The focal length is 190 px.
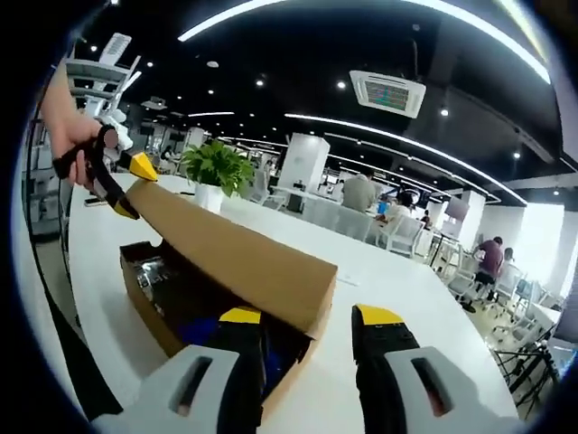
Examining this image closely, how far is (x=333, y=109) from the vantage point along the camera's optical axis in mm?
3722

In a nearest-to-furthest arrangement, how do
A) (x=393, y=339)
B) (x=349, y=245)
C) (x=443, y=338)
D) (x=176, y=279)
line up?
1. (x=393, y=339)
2. (x=176, y=279)
3. (x=443, y=338)
4. (x=349, y=245)

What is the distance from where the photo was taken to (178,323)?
0.158 metres

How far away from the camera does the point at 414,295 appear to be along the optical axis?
0.535 metres

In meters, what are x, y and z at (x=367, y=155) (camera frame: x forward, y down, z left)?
(5.777, -2.174, -2.104)

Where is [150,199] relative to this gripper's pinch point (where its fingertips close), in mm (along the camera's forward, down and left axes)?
(34, -80, 183)

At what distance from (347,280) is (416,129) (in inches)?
160.32

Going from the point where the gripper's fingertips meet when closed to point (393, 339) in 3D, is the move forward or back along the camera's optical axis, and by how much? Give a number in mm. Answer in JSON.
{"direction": "back", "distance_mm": 60}

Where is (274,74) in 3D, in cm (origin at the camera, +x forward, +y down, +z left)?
(274.0, -272.1, 54.4)

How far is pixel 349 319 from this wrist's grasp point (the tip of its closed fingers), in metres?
0.289

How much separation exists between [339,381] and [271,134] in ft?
21.091

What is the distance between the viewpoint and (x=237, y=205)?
1.085 m

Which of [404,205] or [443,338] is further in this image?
[404,205]

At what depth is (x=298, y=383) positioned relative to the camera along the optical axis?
183mm

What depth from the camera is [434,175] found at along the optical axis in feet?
17.595

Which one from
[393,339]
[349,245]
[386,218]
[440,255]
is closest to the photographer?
[393,339]

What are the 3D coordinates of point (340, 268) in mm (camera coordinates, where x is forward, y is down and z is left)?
(616, 160, -123)

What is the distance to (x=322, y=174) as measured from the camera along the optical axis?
598.7cm

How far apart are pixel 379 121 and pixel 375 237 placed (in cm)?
263.8

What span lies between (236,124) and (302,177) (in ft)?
9.658

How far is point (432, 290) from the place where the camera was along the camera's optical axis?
599 millimetres

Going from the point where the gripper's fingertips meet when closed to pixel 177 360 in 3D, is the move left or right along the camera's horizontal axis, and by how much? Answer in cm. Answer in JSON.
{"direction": "left", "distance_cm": 5.9}

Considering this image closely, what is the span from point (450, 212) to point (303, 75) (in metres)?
3.624

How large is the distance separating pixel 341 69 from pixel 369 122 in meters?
1.844

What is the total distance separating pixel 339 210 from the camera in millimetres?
1377

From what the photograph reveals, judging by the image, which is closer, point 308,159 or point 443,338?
point 443,338

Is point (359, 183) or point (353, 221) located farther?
point (359, 183)
